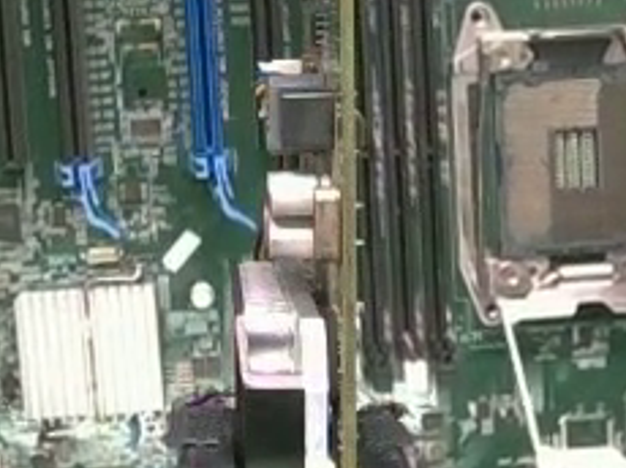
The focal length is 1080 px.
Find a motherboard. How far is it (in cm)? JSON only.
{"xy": [85, 36], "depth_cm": 33.2}
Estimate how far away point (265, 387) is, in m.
0.131
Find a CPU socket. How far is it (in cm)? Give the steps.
Pixel: (570, 118)
Endpoints: (566, 30), (583, 305)
Size in the image = √((583 - 566)² + (305 - 30)²) = 276 px
Physical size ≈ 8.6 cm
Distance = focal length × physical size / size in the image = 1080 × 8.6 / 276 = 33.7 cm
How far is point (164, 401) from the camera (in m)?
0.341
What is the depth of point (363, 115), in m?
0.335
